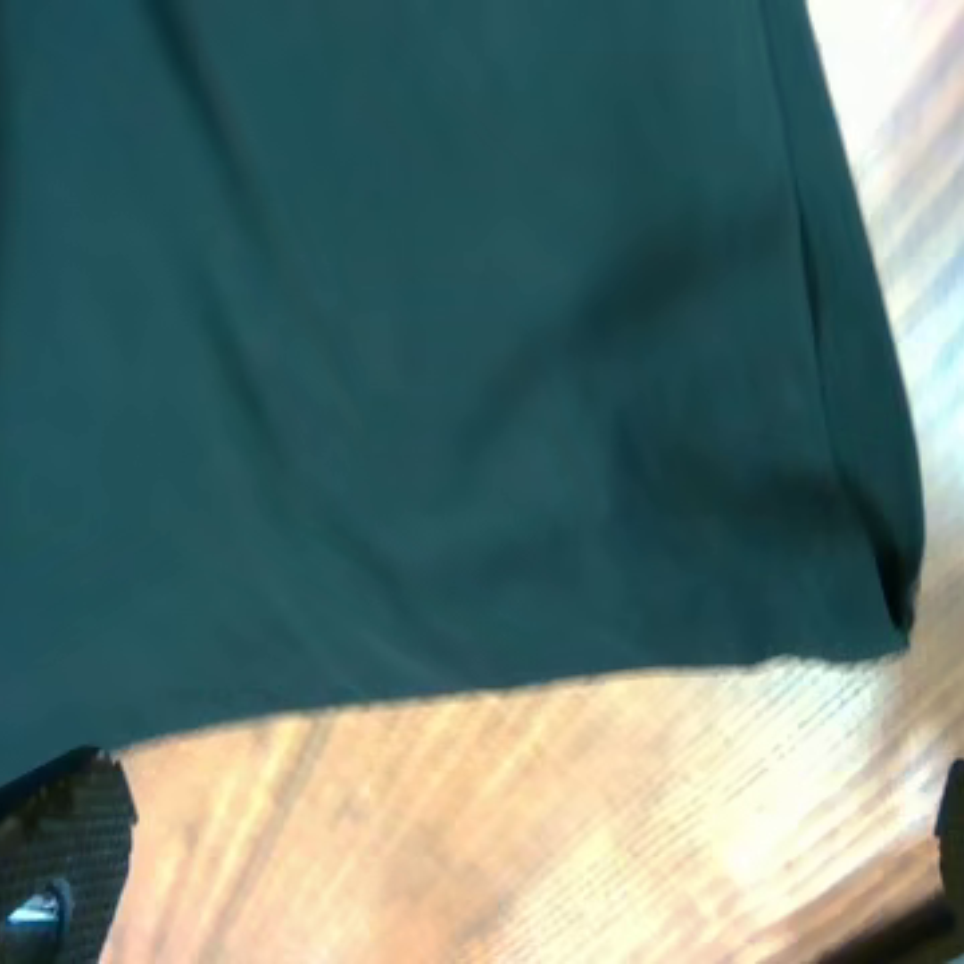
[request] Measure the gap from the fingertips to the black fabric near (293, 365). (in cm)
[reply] Approx. 17.3 centimeters
